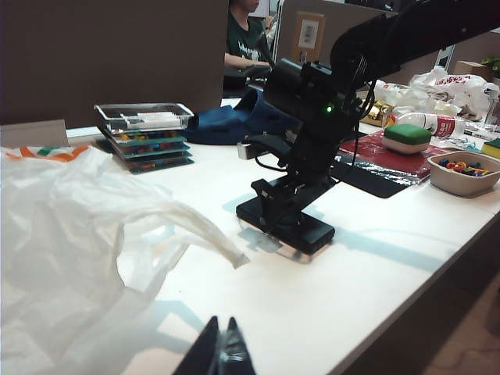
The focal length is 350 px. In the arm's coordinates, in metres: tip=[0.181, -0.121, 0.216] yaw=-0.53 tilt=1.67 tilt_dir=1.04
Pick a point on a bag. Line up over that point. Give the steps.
Bag: at (71, 234)
Going straight down, the gripper lands: below the picture
Gap right in the picture ≈ -0.121 m
Gap up in the picture ≈ 0.148 m
Picture right, in the arm's axes = (cos(yaw), sin(yaw)) = (cos(-0.53), sin(-0.53)) = (0.863, -0.506)
Picture up, in the arm's axes = (-sin(yaw), cos(yaw)) = (0.506, 0.863)
Move = gap right × picture right + gap up × picture up = -0.121 × (0.863, -0.506) + 0.148 × (0.506, 0.863) = (-0.030, 0.189) m
Goal = tip + move = (0.181, -0.121) + (-0.030, 0.189) = (0.151, 0.068) m
Distance to move = √((-0.030)² + 0.189²) = 0.191 m
Lined up to begin with (within 0.02 m)? 0.191 ≥ 0.02, so no
